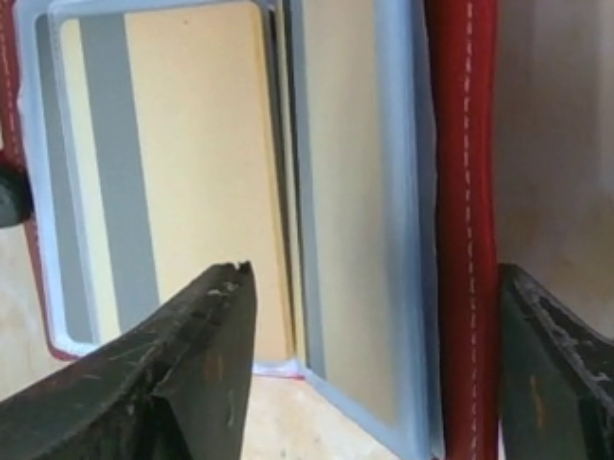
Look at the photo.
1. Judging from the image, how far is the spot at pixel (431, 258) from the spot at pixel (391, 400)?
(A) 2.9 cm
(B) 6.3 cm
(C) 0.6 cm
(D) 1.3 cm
(A) 2.9 cm
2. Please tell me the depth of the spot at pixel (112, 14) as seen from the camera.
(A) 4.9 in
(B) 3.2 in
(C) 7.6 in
(C) 7.6 in
